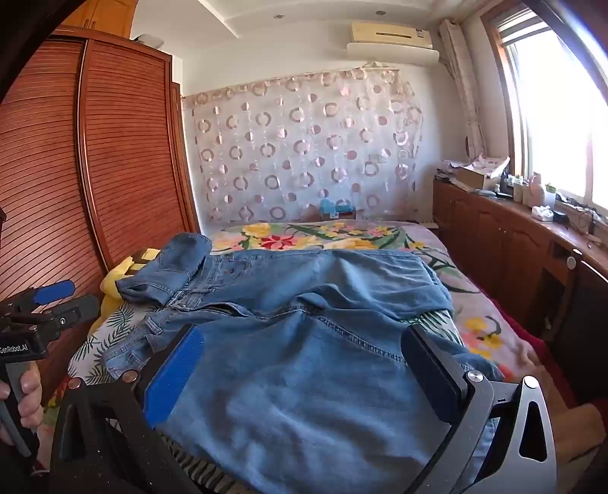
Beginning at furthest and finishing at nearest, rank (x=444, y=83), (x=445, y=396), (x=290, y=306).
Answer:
1. (x=444, y=83)
2. (x=290, y=306)
3. (x=445, y=396)

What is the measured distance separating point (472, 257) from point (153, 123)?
86.71 inches

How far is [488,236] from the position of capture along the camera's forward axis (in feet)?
3.882

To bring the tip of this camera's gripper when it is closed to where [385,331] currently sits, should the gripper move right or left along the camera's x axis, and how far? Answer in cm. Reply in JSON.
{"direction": "right", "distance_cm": 6.9}

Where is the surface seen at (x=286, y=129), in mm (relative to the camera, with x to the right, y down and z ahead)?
(-129, -1218, 1914)

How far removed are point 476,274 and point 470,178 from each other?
2.341ft

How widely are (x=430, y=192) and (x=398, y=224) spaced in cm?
94.6

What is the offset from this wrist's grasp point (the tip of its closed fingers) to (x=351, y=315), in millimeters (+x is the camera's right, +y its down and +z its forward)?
(44, 9, 80)

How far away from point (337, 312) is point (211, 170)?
2344 mm

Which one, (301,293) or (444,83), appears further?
(444,83)

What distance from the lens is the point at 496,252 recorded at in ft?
3.596

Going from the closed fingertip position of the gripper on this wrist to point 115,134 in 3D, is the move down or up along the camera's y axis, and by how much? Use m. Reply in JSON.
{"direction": "up", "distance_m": 0.636}

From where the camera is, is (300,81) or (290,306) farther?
(300,81)

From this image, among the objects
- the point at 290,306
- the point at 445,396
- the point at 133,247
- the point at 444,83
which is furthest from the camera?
the point at 444,83

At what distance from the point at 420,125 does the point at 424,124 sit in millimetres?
41

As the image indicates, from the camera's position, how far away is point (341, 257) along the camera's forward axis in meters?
0.299

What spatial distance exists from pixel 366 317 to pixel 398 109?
2226mm

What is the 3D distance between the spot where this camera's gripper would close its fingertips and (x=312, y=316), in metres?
0.087

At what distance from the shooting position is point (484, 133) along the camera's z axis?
4.348 ft

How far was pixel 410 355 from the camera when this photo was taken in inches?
3.74

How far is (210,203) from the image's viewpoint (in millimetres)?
2278

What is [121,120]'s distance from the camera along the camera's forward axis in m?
0.749

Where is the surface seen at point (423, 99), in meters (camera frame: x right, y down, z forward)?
(1.122, -1.513, 1.606)

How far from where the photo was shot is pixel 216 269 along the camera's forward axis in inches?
12.05

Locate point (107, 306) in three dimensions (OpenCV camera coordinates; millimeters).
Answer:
(-619, 135, 580)

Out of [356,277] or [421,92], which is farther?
[421,92]

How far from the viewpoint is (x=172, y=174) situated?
124.7cm
